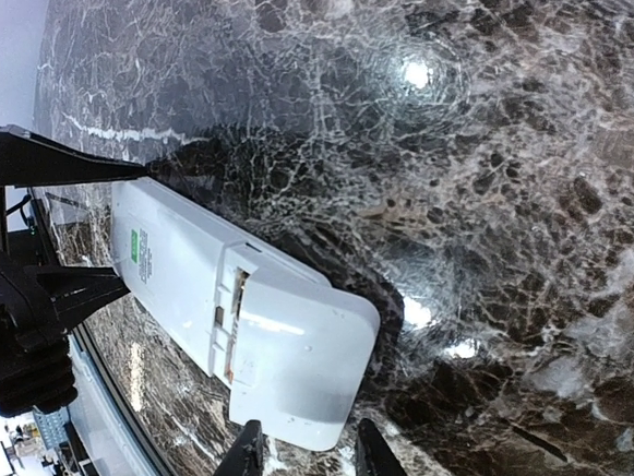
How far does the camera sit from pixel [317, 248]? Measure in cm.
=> 10.9
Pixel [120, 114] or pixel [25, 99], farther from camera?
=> pixel [25, 99]
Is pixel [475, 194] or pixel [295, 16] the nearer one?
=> pixel [475, 194]
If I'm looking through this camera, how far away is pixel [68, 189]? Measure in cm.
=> 30.2
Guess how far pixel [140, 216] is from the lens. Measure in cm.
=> 14.7
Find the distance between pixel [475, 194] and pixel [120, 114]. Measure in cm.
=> 20.1
